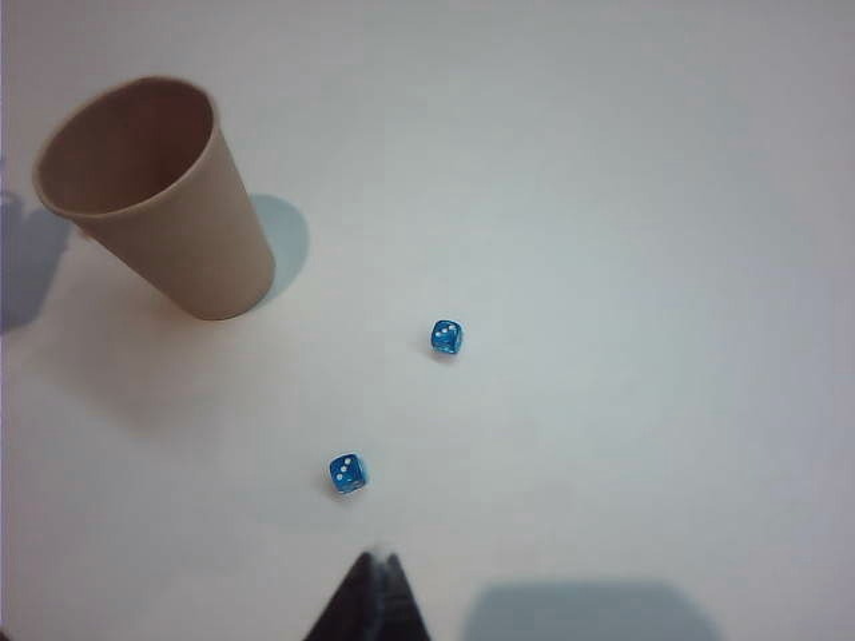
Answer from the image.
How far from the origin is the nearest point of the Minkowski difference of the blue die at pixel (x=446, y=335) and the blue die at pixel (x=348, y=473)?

Approx. 0.060 m.

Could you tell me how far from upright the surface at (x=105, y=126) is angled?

Approx. 10°.

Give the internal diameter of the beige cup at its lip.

Approx. 0.070 m.

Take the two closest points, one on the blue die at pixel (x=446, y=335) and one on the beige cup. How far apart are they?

Approx. 0.086 m.

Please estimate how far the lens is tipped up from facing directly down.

Approx. 31°.

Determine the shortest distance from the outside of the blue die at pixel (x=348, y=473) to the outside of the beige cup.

Approx. 0.093 m.

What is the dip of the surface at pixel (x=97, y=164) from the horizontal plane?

Approx. 82°.

